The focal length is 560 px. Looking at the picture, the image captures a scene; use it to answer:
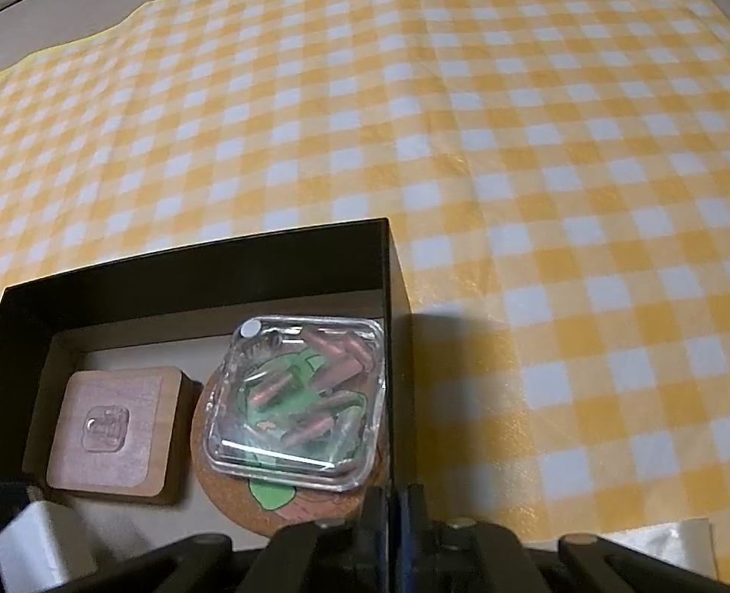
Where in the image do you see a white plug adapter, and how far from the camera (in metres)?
(37, 549), 0.157 metres

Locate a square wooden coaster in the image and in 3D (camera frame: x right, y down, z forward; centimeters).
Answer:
(115, 431), at (-12.0, 6.1, 24.1)

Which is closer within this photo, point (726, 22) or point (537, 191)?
point (537, 191)

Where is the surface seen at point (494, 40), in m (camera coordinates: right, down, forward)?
(0.092, -0.192, 0.376)

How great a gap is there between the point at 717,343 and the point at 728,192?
0.333ft

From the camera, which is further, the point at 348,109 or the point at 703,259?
the point at 348,109

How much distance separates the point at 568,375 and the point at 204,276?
0.166 m

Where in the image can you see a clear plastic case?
(304, 395)

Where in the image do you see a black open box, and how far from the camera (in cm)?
(206, 268), 23.7 cm

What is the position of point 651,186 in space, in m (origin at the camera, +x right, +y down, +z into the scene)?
(0.156, -0.064, 0.276)

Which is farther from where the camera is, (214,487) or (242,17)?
(242,17)

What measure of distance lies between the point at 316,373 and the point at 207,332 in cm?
7.0

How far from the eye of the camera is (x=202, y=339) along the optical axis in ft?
0.903

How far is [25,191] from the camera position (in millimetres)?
411

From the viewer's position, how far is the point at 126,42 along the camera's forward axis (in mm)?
500

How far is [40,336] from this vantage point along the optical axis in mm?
261

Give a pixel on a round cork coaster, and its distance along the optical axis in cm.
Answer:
(229, 492), 22.2 cm

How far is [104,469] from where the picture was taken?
0.232m

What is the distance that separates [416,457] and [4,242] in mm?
367

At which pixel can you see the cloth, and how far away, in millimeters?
[535,214], 279 millimeters

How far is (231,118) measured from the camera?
38.0cm

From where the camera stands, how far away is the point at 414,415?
0.764 ft

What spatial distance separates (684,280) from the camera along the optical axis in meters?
0.240
